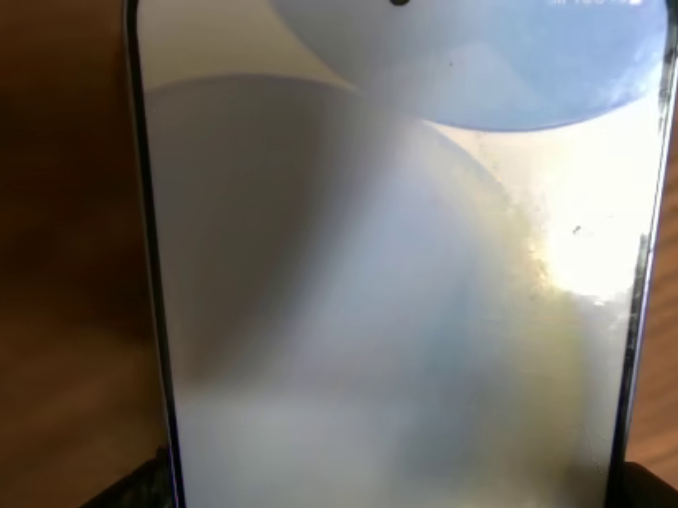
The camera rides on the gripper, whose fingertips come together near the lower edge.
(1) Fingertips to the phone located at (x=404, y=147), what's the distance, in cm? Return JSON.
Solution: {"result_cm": 5.9}
